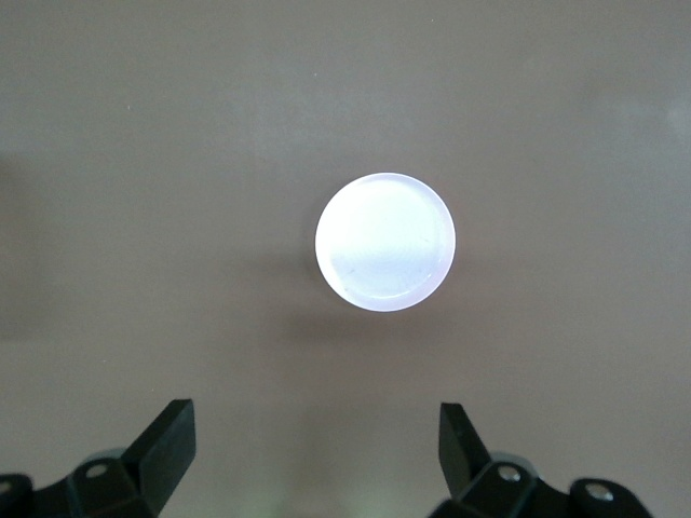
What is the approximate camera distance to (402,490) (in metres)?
0.64

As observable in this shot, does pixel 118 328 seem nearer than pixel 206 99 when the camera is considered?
No

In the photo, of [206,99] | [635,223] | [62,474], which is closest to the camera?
[206,99]

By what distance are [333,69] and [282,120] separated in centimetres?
9.1

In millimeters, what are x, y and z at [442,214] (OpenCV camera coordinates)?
(124, -62, 553)

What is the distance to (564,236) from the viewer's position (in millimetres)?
577

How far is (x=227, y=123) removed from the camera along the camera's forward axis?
1.761 feet

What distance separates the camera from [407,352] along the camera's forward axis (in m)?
0.60

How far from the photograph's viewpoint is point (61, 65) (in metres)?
0.52

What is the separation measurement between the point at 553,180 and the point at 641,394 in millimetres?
356

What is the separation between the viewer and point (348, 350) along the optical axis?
0.60m

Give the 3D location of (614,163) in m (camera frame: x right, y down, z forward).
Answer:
(0.361, -0.132, 0.560)

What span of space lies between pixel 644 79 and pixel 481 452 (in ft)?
2.04

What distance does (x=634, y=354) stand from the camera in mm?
612

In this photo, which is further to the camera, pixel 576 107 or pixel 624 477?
pixel 624 477

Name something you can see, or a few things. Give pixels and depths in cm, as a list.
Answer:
- white plate (385, 242): 56.6 cm

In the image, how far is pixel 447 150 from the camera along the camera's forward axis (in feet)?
1.81

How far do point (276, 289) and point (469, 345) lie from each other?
0.29 metres
